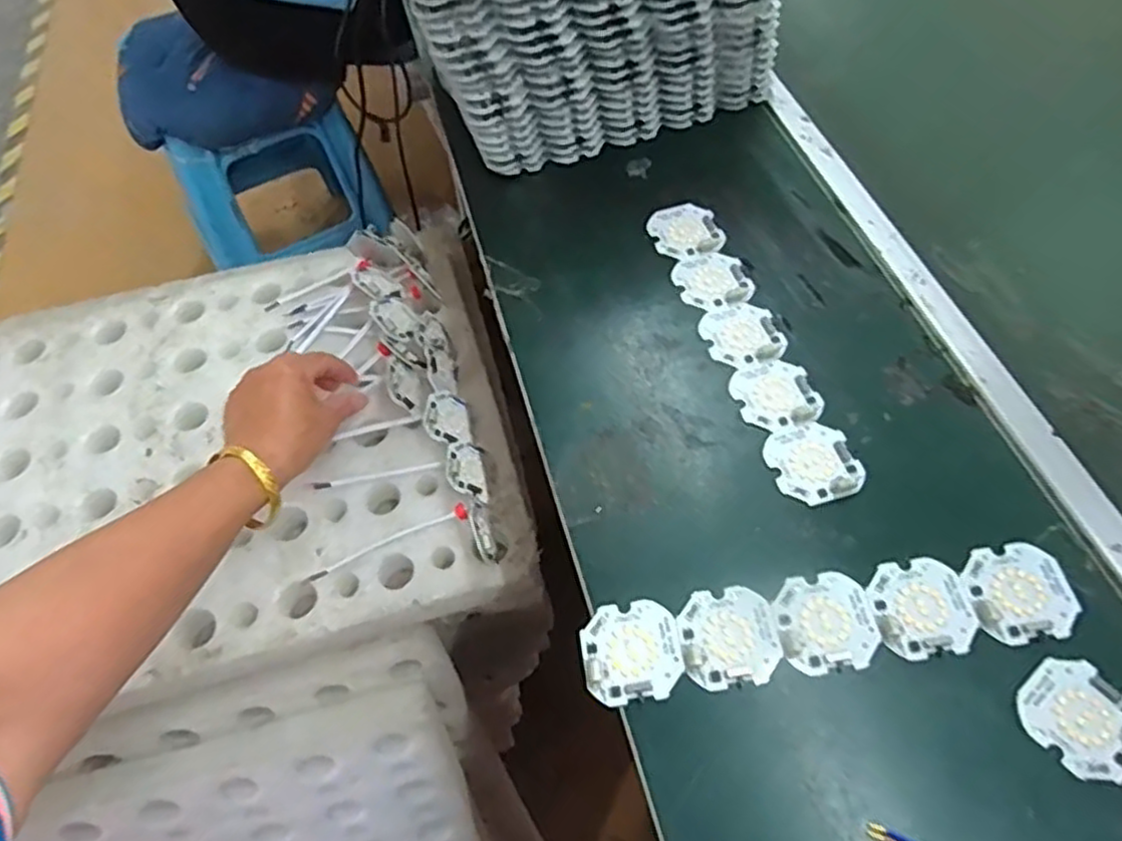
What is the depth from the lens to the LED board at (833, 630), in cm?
34.7
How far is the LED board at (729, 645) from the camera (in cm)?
34.7
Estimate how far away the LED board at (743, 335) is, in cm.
44.4
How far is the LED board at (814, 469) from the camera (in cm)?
39.3
